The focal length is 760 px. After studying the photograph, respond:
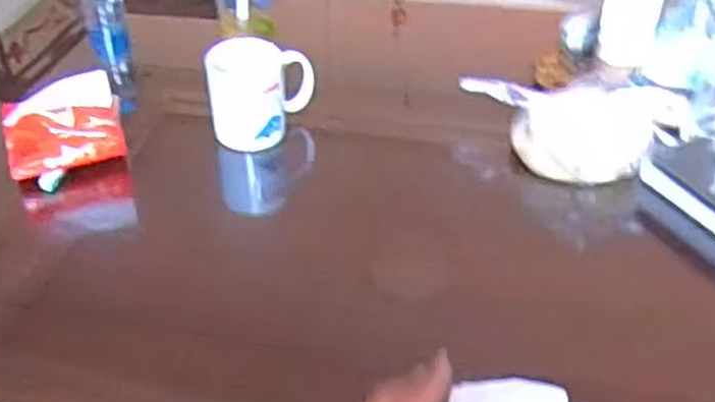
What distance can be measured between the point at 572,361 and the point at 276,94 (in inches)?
21.86

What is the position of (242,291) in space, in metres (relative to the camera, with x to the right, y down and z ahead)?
(-0.320, 0.252, 2.096)

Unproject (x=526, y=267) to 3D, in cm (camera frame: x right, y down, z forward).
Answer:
(23.6, 9.3, 110.7)

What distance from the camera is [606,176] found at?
0.784 meters

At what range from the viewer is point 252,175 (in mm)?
877

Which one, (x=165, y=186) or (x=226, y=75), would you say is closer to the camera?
(x=226, y=75)

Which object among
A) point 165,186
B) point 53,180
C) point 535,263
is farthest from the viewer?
point 165,186

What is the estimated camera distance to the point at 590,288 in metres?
1.045

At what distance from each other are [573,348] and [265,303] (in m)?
1.111

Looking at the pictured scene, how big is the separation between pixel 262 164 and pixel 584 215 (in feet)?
1.156

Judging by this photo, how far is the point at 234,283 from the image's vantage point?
6.849 feet

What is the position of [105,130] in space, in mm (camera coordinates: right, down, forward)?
(-272, -75, 790)

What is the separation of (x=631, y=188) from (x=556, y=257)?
28.0 centimetres

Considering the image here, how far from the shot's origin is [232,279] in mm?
2074

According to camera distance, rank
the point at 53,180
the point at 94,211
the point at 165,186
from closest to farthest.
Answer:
the point at 53,180 < the point at 94,211 < the point at 165,186

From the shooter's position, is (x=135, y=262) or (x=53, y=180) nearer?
(x=53, y=180)

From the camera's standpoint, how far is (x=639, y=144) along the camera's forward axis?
788 mm

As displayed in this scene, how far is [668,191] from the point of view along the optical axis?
2.518 ft

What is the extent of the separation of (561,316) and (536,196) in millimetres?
312

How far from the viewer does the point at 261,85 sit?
0.790 m

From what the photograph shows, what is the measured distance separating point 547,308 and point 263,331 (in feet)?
3.698

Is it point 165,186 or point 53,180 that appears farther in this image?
point 165,186

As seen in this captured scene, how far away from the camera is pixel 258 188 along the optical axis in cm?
88.8
